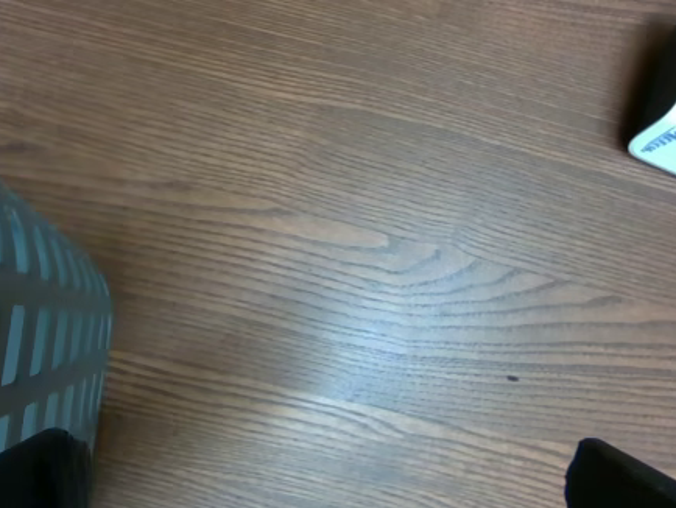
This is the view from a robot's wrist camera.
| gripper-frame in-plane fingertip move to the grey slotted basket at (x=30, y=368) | 4.4 inches left / 1.6 inches down |
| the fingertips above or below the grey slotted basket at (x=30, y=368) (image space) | below |
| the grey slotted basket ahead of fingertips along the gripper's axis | 3.4 inches |
